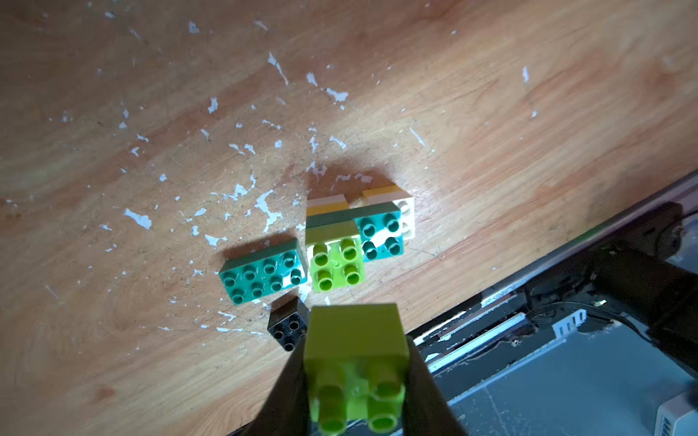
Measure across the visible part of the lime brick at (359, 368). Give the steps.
Real size ≈ 3.1 cm
Edges: (305, 371), (407, 367)
Size in pixels = √((407 − 305)² + (371 − 367)²) = 102 px
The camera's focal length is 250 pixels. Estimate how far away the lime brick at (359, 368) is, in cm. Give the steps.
Distance = focal length × real size ÷ size in pixels = 250 × 3.1 ÷ 102 = 7.6 cm
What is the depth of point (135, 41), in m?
0.157
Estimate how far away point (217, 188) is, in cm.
19.2
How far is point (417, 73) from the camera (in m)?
0.192
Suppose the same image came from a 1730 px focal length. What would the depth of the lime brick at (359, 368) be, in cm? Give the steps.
Distance = focal length × real size ÷ size in pixels = 1730 × 3.1 ÷ 102 = 52.6 cm
